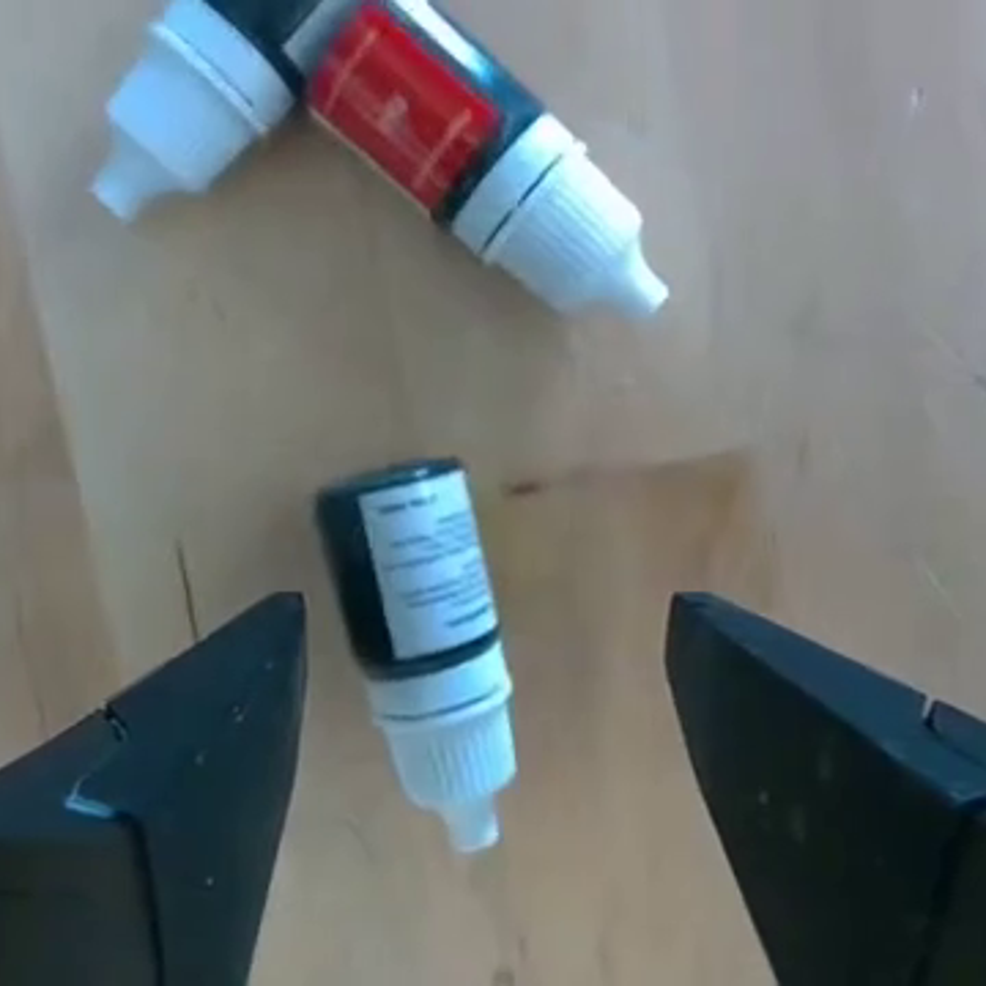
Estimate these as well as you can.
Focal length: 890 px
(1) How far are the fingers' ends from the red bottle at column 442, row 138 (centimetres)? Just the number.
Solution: 6
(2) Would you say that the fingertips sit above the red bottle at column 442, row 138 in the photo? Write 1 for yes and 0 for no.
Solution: 0
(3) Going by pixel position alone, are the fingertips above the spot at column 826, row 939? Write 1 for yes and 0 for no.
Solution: 1
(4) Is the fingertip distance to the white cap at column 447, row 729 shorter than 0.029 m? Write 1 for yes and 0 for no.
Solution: 1
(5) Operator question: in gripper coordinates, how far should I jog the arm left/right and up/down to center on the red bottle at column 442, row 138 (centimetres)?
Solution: left 1, then up 6
